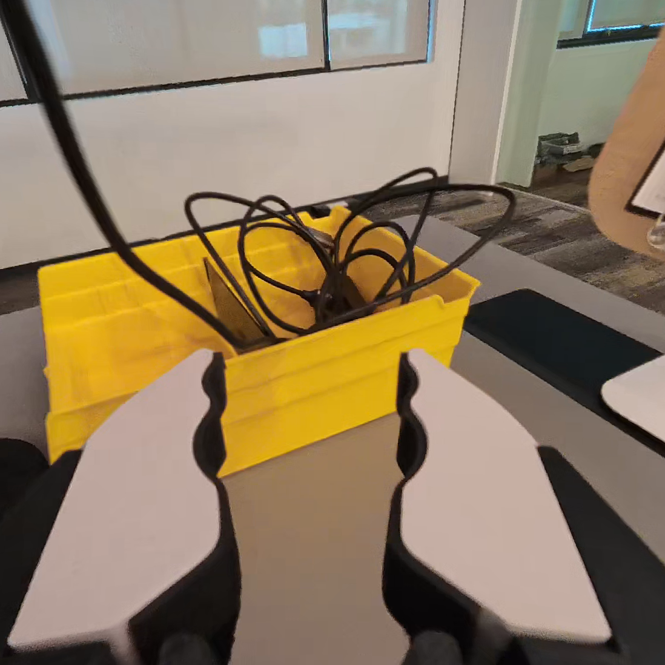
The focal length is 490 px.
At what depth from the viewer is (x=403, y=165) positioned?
133.73 inches

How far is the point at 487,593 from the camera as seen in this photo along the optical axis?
64mm

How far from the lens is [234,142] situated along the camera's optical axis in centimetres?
278.9

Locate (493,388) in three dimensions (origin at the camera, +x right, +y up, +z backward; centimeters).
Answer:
(13.4, -4.9, -40.7)

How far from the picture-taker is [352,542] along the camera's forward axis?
0.934ft

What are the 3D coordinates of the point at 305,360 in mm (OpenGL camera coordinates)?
(-17, -19, -302)

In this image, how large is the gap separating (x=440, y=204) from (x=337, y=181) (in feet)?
2.240

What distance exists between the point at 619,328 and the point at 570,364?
0.088 m

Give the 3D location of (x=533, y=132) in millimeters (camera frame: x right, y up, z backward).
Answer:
(1304, 1272, -3361)

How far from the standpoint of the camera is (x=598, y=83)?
3.986 m

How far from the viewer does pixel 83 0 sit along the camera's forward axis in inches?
90.24

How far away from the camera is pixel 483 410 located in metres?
0.103

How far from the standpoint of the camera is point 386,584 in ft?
0.244

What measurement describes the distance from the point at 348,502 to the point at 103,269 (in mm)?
287

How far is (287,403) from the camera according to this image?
1.042 ft
